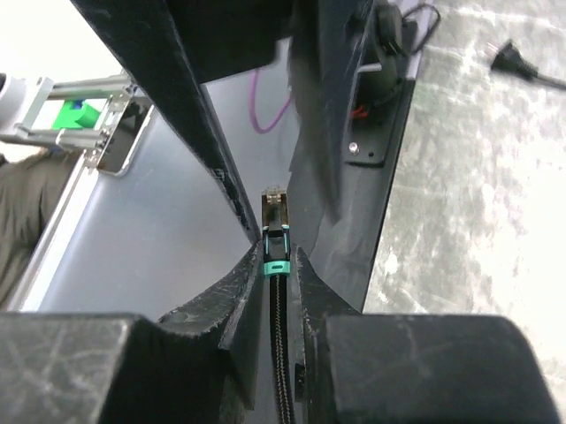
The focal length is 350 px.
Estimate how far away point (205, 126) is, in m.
0.114
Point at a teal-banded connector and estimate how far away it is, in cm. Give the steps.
Location: (274, 199)
Opposite edges: (263, 233), (288, 232)
Apparent size = √((288 − 263)² + (233 − 232)²) = 25 px
Physical size ≈ 1.1 cm
Depth = focal length × physical size ÷ apparent size = 350 × 1.1 ÷ 25 = 15.4 cm
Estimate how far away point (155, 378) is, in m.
0.041
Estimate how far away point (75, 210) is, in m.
0.599
